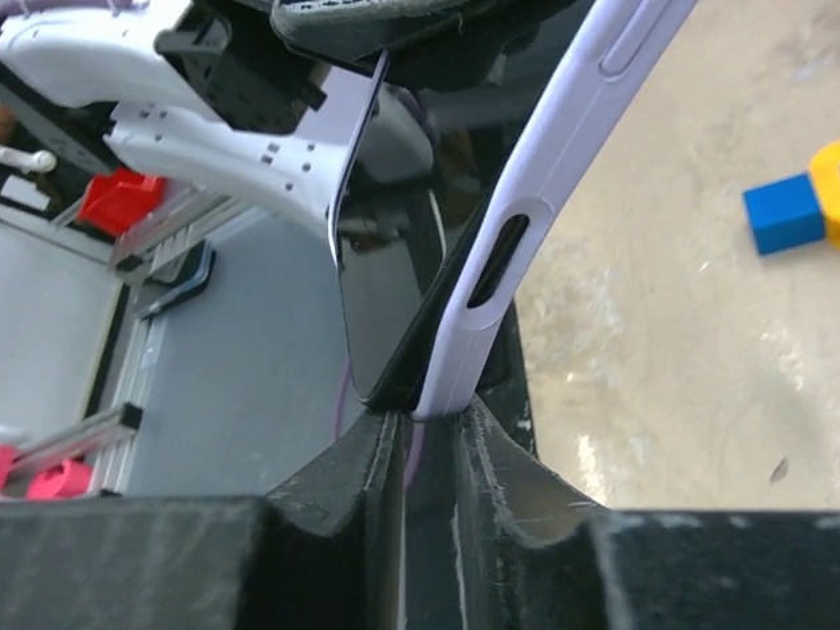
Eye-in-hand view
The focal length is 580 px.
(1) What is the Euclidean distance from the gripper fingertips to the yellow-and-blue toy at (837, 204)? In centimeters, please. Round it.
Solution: 32
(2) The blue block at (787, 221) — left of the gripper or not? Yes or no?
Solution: No
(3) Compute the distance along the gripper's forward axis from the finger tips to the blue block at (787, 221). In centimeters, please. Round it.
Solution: 20
